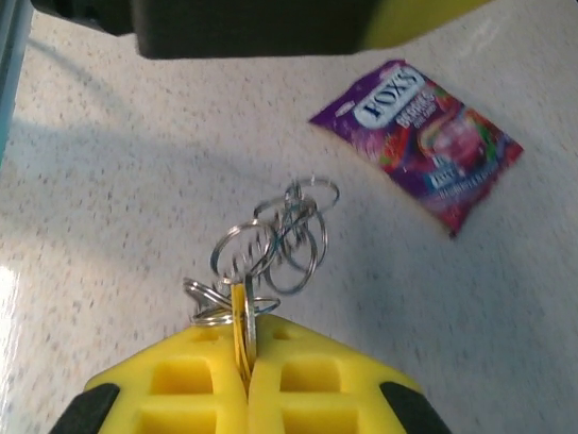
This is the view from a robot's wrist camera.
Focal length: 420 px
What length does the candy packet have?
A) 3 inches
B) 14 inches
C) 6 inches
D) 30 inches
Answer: C)
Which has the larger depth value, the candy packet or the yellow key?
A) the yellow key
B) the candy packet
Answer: B)
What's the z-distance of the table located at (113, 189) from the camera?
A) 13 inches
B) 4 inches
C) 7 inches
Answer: A)
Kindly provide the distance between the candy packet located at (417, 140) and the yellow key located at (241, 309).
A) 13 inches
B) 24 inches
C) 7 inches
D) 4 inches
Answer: A)
